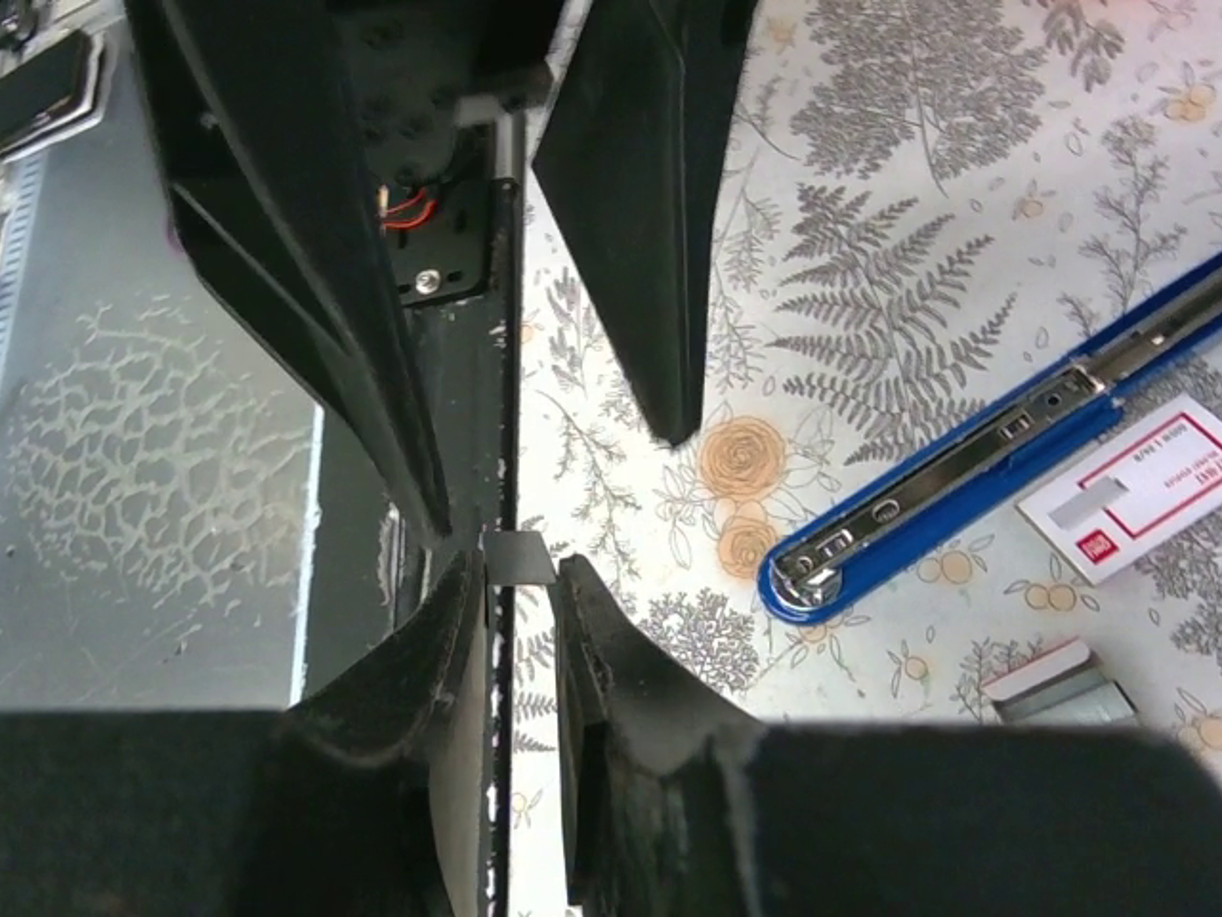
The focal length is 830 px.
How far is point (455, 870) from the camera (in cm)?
6.5
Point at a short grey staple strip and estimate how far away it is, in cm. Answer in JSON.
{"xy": [520, 556], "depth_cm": 15.1}
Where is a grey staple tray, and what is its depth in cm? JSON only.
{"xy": [1060, 682], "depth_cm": 29.2}
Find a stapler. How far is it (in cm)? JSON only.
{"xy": [1028, 413], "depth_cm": 30.3}
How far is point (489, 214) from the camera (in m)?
0.47
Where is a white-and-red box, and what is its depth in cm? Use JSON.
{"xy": [1142, 491], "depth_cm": 29.3}
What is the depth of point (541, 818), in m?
0.37
